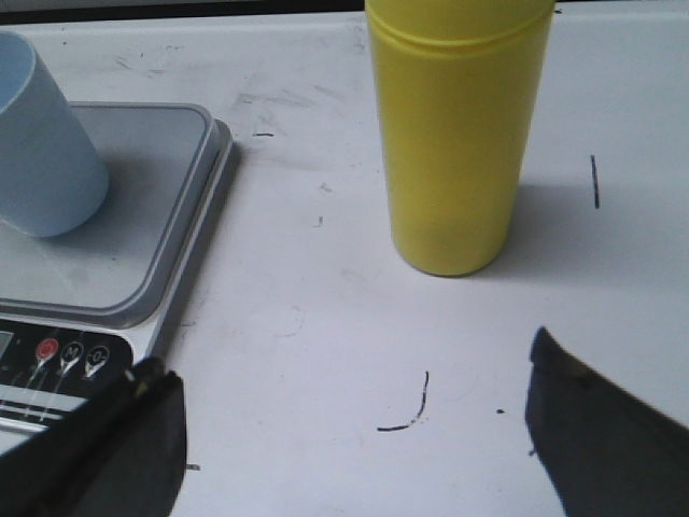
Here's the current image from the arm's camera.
Q1. Where's the cup @ (54,175) relative to the claw, left or right? Reply in plain English.
A1. Confirmed: left.

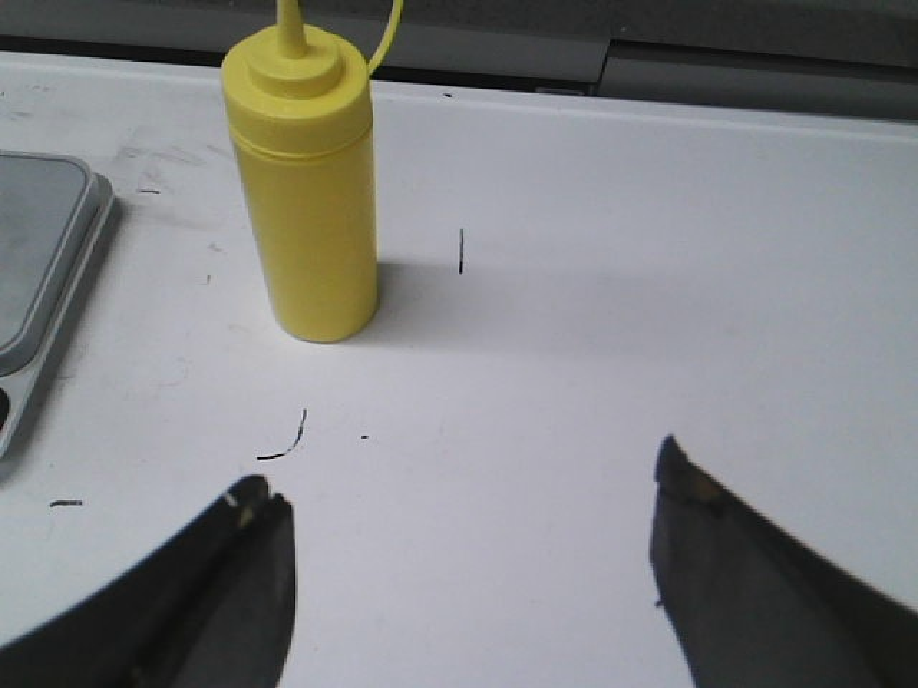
Q2. Where's the bottle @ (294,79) relative to the claw, left or right? Reply in plain English.
A2. Confirmed: left.

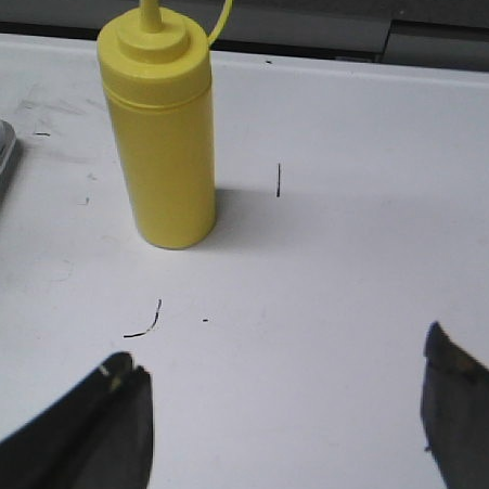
Q3. Where's the bottle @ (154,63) relative to the claw, left or right? Reply in plain English.
A3. Confirmed: left.

